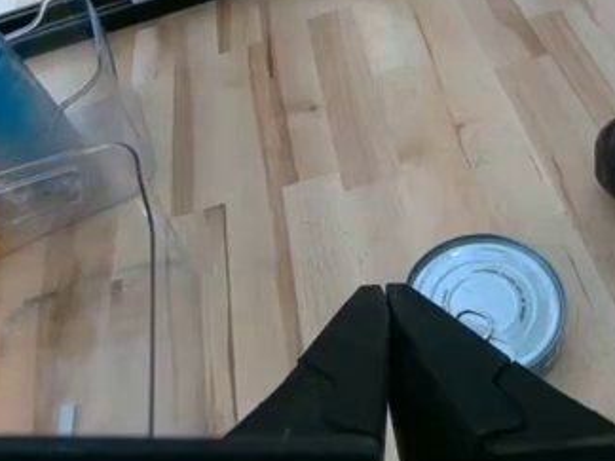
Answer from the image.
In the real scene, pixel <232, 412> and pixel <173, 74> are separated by 33.4cm, point to point.
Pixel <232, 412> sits 36.1cm from the camera.
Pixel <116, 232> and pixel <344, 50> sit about 24.2cm from each other.
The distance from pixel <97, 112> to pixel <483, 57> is 34.2cm.
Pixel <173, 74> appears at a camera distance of 56.8cm.
